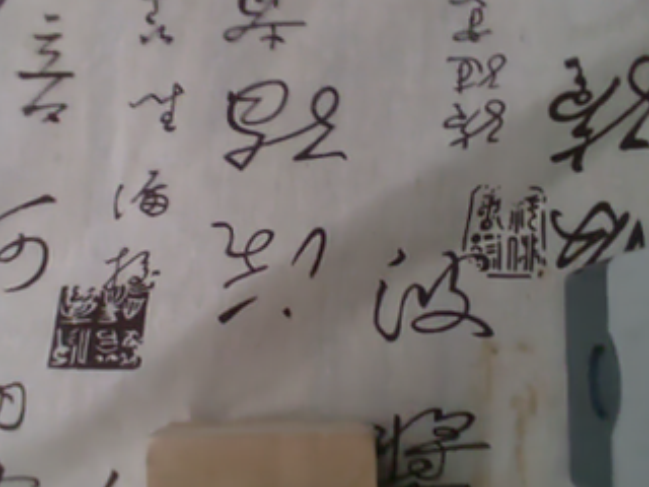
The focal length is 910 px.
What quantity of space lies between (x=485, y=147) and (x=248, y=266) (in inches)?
3.52

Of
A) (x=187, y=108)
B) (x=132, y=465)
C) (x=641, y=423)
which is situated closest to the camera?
(x=641, y=423)

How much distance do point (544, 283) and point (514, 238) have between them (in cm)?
1.8

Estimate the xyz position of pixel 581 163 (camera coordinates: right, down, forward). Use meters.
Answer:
(0.086, -0.027, 0.315)

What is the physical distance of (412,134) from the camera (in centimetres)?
31.2

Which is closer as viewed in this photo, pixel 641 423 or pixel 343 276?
pixel 641 423

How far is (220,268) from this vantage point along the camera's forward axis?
0.987 ft

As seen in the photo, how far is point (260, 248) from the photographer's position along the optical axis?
0.994 feet

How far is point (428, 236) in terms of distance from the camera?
0.308 meters

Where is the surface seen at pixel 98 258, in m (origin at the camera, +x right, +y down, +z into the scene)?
(-0.075, 0.005, 0.301)

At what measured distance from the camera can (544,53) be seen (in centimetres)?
31.7

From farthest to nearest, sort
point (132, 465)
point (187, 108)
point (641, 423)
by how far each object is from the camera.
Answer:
point (187, 108), point (132, 465), point (641, 423)

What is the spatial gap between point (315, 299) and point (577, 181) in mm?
97

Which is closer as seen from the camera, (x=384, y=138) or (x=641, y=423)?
(x=641, y=423)

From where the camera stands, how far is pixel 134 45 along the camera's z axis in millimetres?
314

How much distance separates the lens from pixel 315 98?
1.028 ft

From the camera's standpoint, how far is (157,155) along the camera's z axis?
1.012ft

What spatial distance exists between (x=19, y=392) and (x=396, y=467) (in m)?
0.125

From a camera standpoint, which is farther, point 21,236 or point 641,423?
point 21,236

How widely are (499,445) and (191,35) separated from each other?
173mm

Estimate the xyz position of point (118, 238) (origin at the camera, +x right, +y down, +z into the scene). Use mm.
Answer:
(-69, -2, 303)

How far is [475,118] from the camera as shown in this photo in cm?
31.3

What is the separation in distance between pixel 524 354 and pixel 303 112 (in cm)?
10.9
